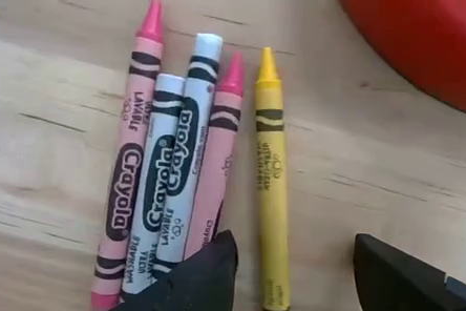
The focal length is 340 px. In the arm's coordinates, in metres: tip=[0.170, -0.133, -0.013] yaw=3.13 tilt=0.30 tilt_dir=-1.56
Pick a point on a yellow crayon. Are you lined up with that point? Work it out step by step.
Yellow crayon: at (272, 159)
Going straight down, the gripper lands at: (298, 245)
Gap right in the picture ≈ -0.008 m
Gap up in the picture ≈ 0.028 m
Picture right, in the arm's axes = (cos(yaw), sin(yaw)) = (cos(3.13), sin(3.13)) = (-1.000, 0.012)
Picture up, in the arm's axes = (-sin(yaw), cos(yaw)) = (-0.012, -1.000)
Move = gap right · picture right + gap up · picture up = -0.008 · (-1.000, 0.012) + 0.028 · (-0.012, -1.000) = (0.008, -0.028) m
Target = tip + move = (0.170, -0.133) + (0.008, -0.028) = (0.178, -0.161) m
Distance to move = √(0.008² + (-0.028)²) = 0.029 m
Lined up (within 0.02 m)? 0.029 ≥ 0.02, so no
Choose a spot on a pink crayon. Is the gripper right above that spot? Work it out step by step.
Pink crayon: at (146, 57)
Going straight down, the gripper lands at: (298, 245)
Gap right in the picture ≈ -0.046 m
Gap up in the picture ≈ 0.058 m
Picture right, in the arm's axes = (cos(yaw), sin(yaw)) = (cos(3.13), sin(3.13)) = (-1.000, 0.012)
Picture up, in the arm's axes = (-sin(yaw), cos(yaw)) = (-0.012, -1.000)
Move = gap right · picture right + gap up · picture up = -0.046 · (-1.000, 0.012) + 0.058 · (-0.012, -1.000) = (0.045, -0.059) m
Target = tip + move = (0.170, -0.133) + (0.045, -0.059) = (0.215, -0.192) m
Distance to move = √(0.045² + (-0.059)²) = 0.074 m
Lined up (within 0.02 m)? 0.074 ≥ 0.02, so no
